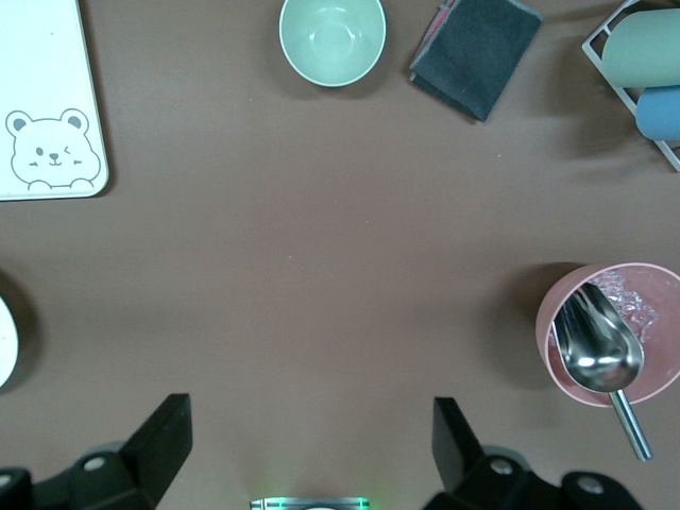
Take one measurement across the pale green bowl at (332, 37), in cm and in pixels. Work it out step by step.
Physical size ≈ 12.0 cm
Opposite edges: (281, 43), (384, 43)
Apparent size = 384 − 281 = 103 px
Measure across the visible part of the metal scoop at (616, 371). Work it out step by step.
Physical size ≈ 7.9 cm
Opposite edges: (592, 390), (643, 352)
Apparent size = √((643 − 592)² + (390 − 352)²) = 64 px
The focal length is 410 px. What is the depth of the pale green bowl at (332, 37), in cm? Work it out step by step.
Depth = focal length × physical size ÷ apparent size = 410 × 12.0 ÷ 103 = 47.8 cm
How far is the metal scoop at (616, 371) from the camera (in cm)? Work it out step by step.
Depth = focal length × physical size ÷ apparent size = 410 × 7.9 ÷ 64 = 50.6 cm
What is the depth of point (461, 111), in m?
0.531
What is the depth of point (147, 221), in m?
0.557
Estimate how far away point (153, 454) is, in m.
0.120
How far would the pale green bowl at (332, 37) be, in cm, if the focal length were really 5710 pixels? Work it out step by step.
Depth = focal length × physical size ÷ apparent size = 5710 × 12.0 ÷ 103 = 665.2 cm
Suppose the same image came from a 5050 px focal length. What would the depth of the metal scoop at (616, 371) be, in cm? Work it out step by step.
Depth = focal length × physical size ÷ apparent size = 5050 × 7.9 ÷ 64 = 623.4 cm
